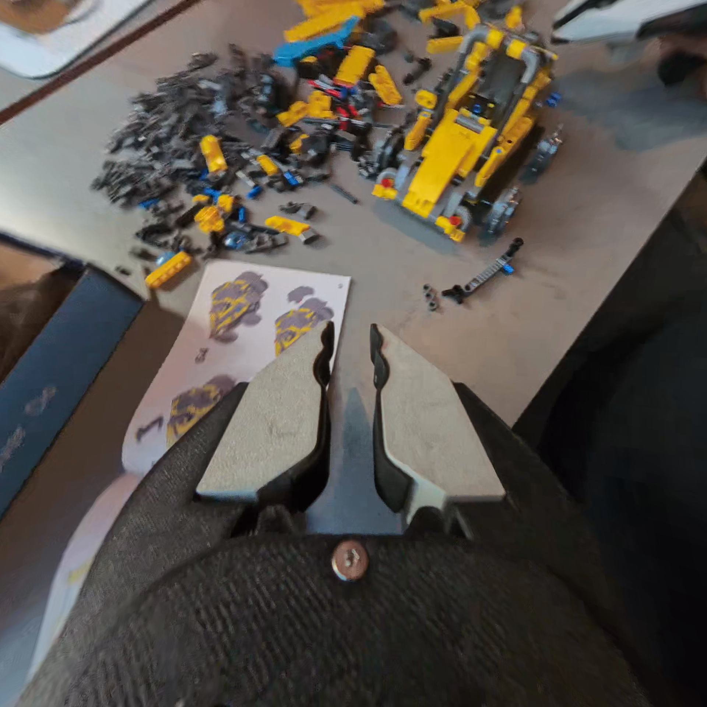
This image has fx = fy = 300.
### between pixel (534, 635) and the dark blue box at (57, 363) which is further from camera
The dark blue box at (57, 363).

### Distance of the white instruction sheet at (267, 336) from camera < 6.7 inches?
No.

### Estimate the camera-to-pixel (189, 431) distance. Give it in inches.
About 3.1 inches.

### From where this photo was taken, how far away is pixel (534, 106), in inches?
About 9.2 inches.

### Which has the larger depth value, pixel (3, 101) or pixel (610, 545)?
Pixel (3, 101).

